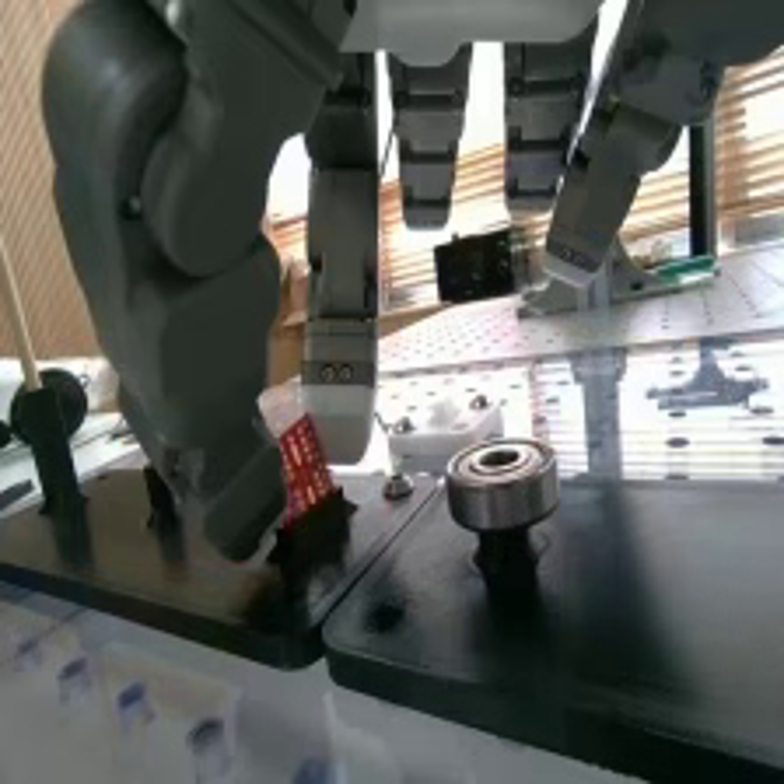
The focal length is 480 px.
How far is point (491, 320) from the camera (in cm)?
52.8
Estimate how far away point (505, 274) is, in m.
2.401
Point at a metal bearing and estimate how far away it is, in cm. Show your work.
Location: (505, 484)
Edge pixels: (449, 484), (558, 484)
Span in pixels = 558 - 449 = 109 px
Actual span ≈ 2.2 cm
Distance from the camera = focal length * actual span / span in pixels = 480 * 2.2 / 109 = 9.7 cm
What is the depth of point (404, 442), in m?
0.198
